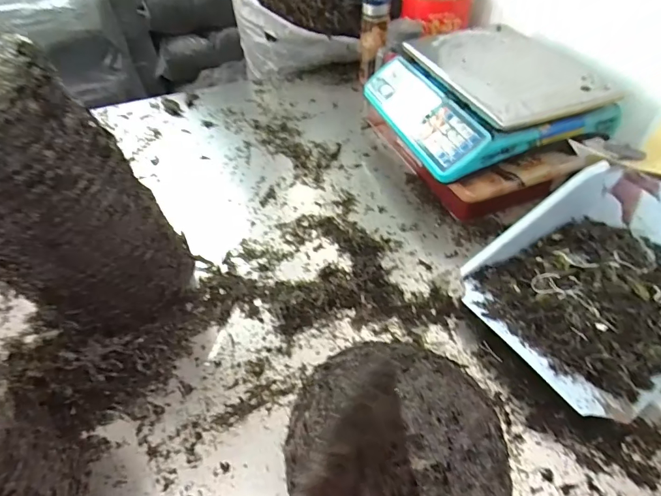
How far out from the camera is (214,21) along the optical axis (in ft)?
5.029

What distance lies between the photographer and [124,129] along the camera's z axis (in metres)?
0.896

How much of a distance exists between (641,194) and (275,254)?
49.9 centimetres

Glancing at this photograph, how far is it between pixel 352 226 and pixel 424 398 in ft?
1.081

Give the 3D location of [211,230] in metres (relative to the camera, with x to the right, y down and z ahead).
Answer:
(-0.205, -0.030, 0.682)

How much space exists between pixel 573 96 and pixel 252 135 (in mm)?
593

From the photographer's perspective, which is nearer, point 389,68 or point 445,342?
point 445,342

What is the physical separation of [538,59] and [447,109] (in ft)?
0.654

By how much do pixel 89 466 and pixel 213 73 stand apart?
149.1cm

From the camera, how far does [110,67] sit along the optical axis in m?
1.339

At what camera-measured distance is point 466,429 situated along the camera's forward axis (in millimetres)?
397

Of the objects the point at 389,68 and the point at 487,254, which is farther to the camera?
the point at 389,68

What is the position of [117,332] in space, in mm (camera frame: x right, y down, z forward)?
(-285, 113, 529)

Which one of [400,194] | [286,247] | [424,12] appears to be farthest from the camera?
[424,12]

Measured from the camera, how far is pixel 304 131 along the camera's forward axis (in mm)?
867

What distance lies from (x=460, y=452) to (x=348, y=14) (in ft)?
3.200

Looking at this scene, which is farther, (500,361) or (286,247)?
(286,247)

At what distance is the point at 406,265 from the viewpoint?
2.025 feet

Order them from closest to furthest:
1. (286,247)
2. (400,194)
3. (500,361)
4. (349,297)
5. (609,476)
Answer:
1. (609,476)
2. (500,361)
3. (349,297)
4. (286,247)
5. (400,194)

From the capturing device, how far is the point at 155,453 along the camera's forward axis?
17.48 inches

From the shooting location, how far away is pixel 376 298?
573 mm

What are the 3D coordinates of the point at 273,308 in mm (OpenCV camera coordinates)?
(-82, 86, 569)

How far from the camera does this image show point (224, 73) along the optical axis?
5.139ft
